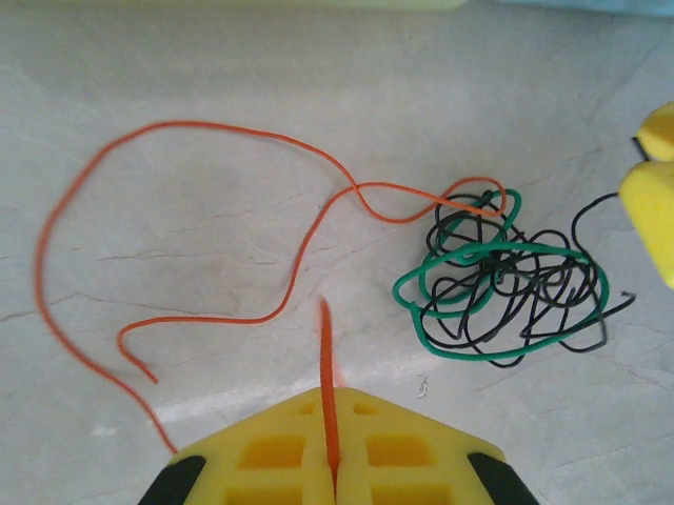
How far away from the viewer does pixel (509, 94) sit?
201 mm
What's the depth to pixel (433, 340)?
201 mm
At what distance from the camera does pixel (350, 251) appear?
188 mm
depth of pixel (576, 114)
214 mm
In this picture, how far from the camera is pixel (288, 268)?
181 mm
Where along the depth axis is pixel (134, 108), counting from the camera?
155 mm
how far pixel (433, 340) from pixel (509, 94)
126 mm
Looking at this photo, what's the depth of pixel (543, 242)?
219 mm
